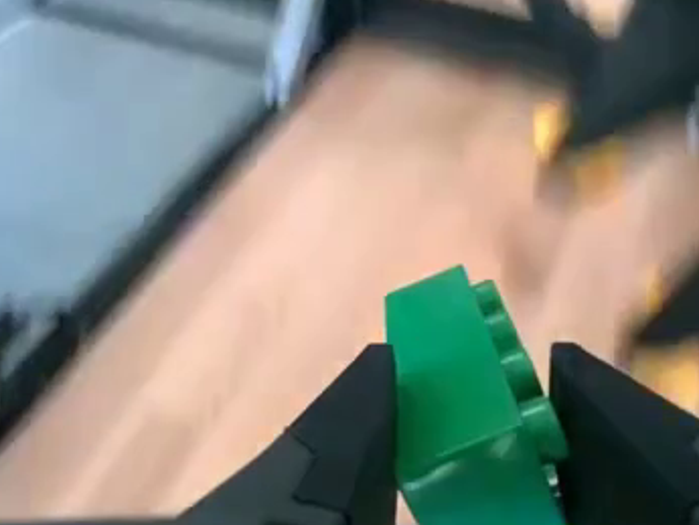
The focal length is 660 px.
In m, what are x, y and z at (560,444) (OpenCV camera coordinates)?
(0.029, 0.025, 0.085)

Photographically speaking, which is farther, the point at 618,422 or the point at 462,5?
the point at 462,5

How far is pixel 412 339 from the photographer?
10.7 cm

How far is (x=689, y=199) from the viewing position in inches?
16.57

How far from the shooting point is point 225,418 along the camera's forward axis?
35.2cm

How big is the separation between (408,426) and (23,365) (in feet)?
1.091

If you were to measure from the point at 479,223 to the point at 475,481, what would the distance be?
34.8 centimetres

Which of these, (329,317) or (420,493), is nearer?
(420,493)

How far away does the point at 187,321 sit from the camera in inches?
15.49

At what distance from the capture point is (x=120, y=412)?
360mm

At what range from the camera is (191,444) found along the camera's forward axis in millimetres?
345

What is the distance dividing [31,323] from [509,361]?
0.349 metres

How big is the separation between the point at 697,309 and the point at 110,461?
0.299 m

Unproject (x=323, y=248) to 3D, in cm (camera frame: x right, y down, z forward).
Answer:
(-1.5, -0.9, 42.1)

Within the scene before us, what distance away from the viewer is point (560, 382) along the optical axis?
8.9cm

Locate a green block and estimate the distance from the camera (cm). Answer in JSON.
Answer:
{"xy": [473, 410], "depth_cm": 8.9}

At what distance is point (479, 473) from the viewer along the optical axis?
0.281 ft

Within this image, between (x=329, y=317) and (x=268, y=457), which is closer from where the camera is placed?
(x=268, y=457)
